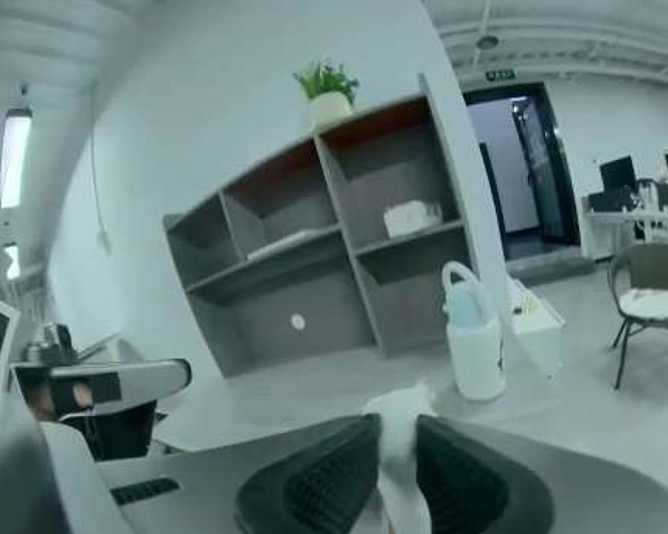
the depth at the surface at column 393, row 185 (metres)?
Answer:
roughly 0.568 metres
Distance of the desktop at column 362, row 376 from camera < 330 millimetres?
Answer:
no
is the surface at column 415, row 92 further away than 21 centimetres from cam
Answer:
yes
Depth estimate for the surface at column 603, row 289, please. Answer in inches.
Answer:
roughly 53.1 inches
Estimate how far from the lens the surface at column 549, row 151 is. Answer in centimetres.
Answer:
roughly 212.0 centimetres
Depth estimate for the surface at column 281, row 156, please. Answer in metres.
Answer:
roughly 0.556 metres
